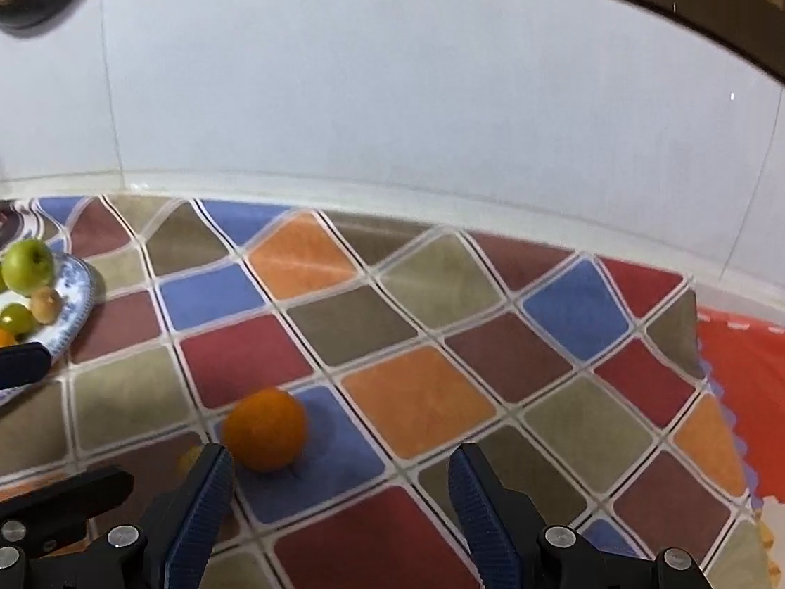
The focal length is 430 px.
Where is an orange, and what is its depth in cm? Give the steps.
Pixel: (266, 426)
Edges: (241, 464), (291, 396)
Size in the image = sqrt((291 - 241)^2 + (464 - 396)^2) = 84 px
True size: about 3.9 cm
Distance = focal length * true size / size in the image = 430 * 3.9 / 84 = 20.0 cm
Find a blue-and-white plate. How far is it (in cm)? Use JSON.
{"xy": [62, 333], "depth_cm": 25.8}
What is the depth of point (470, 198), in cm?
32.0
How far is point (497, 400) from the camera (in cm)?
24.2
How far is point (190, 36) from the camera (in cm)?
27.3
